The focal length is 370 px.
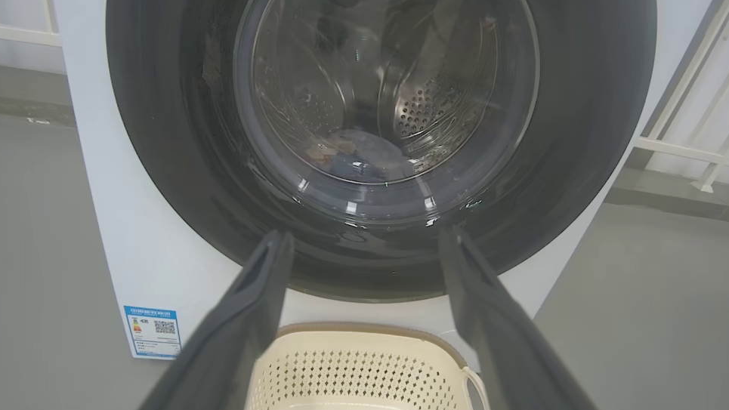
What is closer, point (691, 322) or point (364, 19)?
point (364, 19)

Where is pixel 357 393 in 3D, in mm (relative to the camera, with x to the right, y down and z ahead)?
(-9, 268, 553)

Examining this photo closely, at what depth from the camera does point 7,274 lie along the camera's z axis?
625mm

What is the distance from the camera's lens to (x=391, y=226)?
40.8 centimetres

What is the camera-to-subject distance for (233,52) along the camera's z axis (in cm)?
31.2

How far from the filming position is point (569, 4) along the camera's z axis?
0.27m

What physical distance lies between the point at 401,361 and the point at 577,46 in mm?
440

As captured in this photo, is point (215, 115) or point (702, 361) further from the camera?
point (702, 361)

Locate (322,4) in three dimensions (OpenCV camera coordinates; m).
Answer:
(-0.036, -0.174, 0.306)

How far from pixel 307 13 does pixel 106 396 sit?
0.55 meters

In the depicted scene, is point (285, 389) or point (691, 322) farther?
point (691, 322)

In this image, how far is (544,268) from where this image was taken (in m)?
0.48

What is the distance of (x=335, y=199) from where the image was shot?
41.1cm

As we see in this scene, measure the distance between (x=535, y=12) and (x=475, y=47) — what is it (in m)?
0.06

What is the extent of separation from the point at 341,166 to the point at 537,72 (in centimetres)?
21.5

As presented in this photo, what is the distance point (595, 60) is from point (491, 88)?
9.2 centimetres

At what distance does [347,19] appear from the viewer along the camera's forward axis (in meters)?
0.32

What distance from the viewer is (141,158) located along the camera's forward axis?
324mm

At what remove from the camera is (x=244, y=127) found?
1.172 feet

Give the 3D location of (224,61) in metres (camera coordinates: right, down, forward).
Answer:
(-0.122, -0.125, 0.314)

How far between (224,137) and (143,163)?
0.238ft

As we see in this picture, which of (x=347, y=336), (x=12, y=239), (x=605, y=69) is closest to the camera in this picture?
(x=605, y=69)

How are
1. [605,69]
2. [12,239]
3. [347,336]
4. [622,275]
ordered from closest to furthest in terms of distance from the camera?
1. [605,69]
2. [347,336]
3. [12,239]
4. [622,275]
